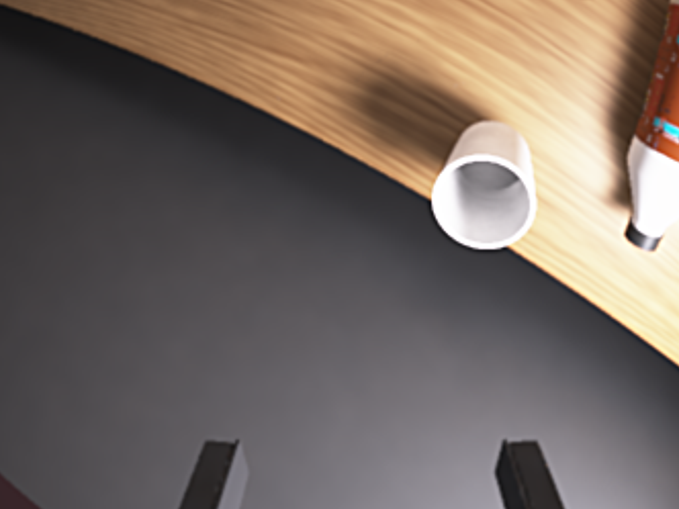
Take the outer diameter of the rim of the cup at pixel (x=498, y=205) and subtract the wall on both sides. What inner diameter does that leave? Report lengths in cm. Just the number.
5.9
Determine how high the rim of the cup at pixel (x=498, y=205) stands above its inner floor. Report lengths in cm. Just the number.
8.0
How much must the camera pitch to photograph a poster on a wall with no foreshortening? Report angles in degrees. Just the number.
49
